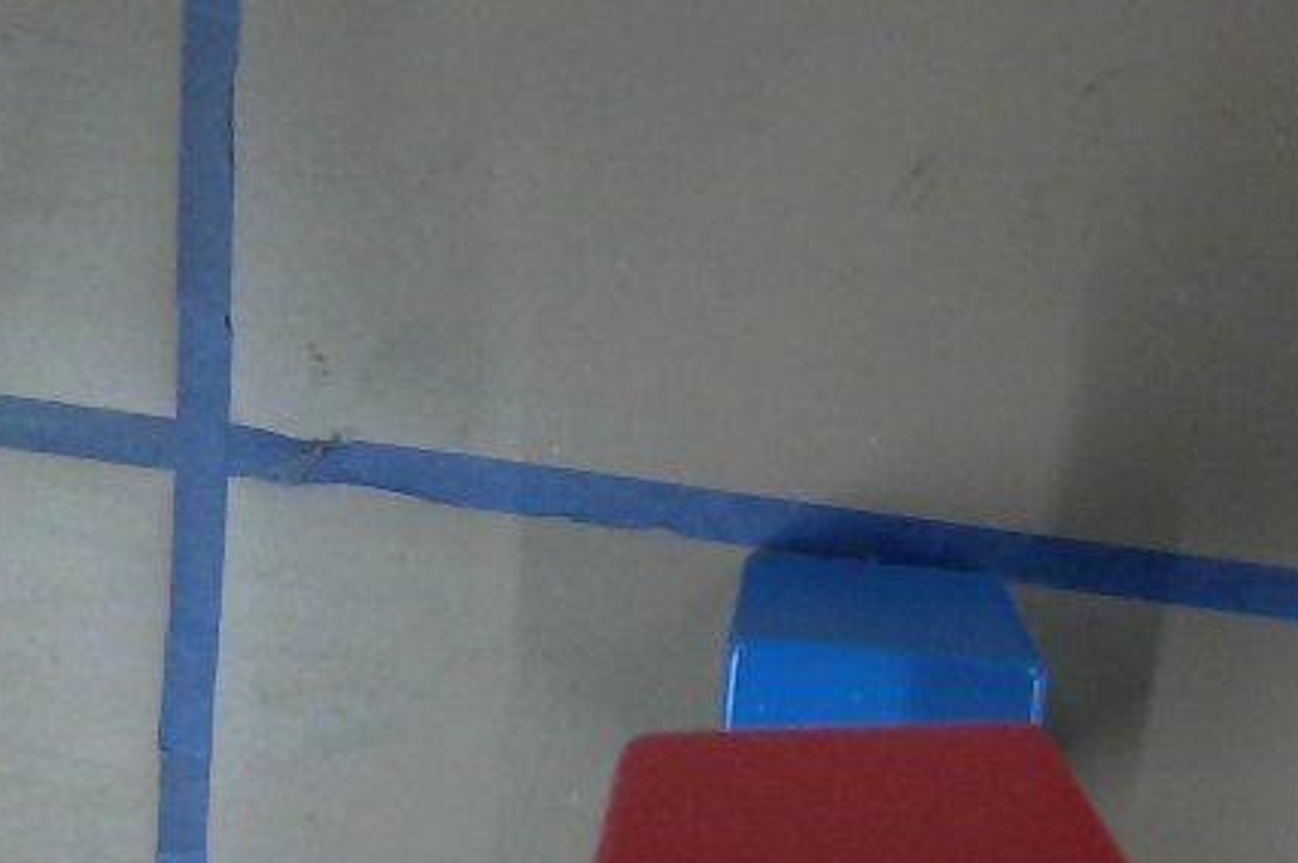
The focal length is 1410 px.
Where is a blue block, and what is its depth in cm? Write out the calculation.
Position in the image: (840, 642)
Endpoints: (728, 641), (1028, 641)
Span in the image = 1028 - 728 = 300 px
Real span ~ 4.9 cm
Distance = focal length * real span / span in the image = 1410 * 4.9 / 300 = 23.0 cm
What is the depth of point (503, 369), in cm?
25.7
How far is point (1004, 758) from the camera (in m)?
0.16
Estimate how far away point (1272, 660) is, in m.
0.27
